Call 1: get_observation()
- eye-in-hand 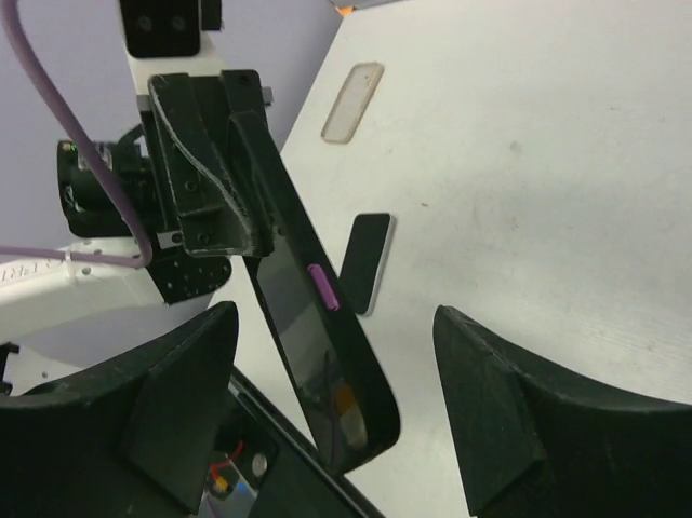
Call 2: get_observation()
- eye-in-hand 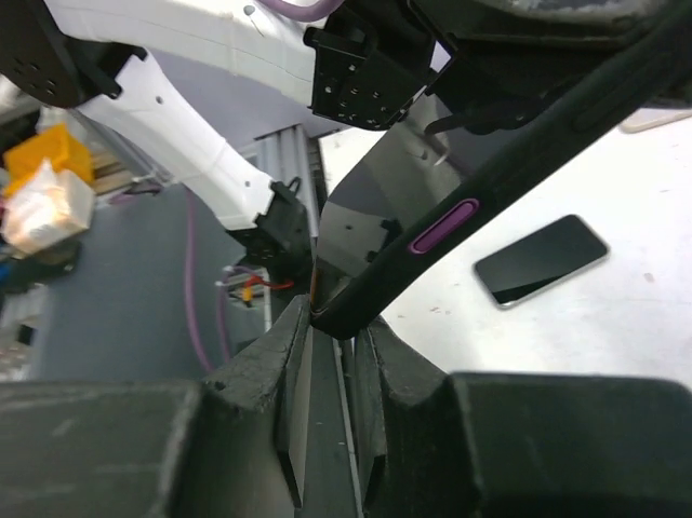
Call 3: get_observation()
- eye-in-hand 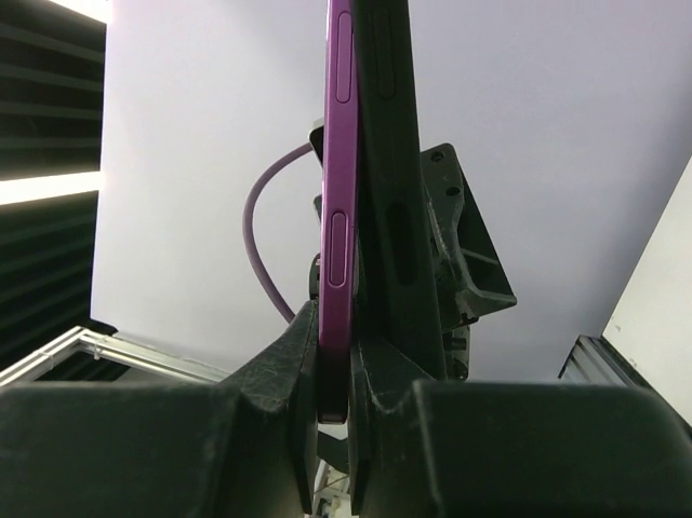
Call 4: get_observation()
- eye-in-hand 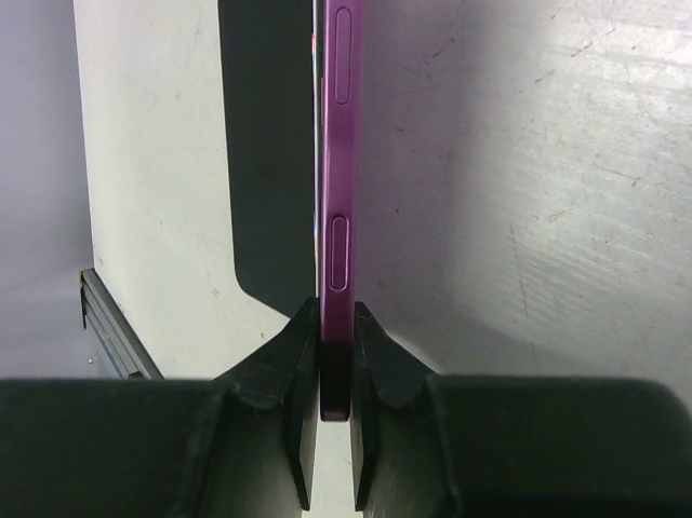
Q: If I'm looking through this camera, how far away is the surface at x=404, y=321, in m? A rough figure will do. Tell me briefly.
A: 0.15 metres or so.
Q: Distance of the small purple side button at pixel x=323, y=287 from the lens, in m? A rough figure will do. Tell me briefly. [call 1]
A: Approximately 0.13 metres.
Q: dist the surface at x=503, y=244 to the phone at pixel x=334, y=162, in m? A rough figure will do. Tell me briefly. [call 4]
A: About 0.05 metres.
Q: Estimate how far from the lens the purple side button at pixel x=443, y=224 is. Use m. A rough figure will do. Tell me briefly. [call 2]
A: The purple side button at pixel x=443, y=224 sits about 0.09 metres away.
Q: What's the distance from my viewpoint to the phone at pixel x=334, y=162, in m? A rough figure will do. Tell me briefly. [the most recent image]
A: 0.10 metres or so.
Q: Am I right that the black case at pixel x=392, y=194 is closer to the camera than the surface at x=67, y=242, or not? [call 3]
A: Yes
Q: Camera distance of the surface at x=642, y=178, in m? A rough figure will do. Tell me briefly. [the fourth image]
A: The depth is 0.09 metres.
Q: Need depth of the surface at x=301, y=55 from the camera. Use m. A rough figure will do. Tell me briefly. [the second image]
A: Somewhere near 0.25 metres.
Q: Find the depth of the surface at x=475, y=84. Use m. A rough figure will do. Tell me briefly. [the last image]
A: The camera is 0.12 metres from the surface at x=475, y=84.
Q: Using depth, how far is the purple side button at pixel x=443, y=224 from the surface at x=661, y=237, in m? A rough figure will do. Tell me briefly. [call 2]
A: Straight line: 0.52 metres.
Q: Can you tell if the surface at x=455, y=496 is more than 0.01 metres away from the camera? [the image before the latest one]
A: Yes
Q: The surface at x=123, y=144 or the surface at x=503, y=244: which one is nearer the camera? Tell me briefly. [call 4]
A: The closer one is the surface at x=503, y=244.
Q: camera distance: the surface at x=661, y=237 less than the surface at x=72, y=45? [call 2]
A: No
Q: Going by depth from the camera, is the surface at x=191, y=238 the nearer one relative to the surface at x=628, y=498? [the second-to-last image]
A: No
